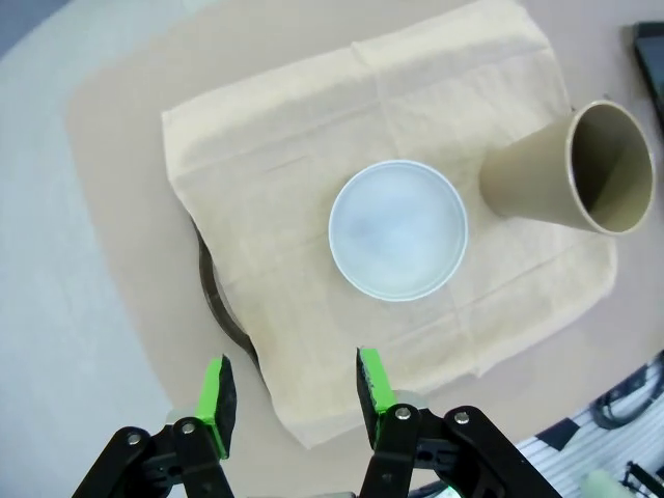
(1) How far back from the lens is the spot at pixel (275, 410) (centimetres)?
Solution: 35.9 centimetres
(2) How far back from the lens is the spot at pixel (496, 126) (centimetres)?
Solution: 33.2 centimetres
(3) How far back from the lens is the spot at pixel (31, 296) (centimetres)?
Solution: 37.4 centimetres
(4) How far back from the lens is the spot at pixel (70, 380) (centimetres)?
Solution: 38.5 centimetres
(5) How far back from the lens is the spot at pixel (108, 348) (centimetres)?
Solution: 37.7 centimetres
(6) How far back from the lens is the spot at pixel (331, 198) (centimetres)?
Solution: 34.4 centimetres
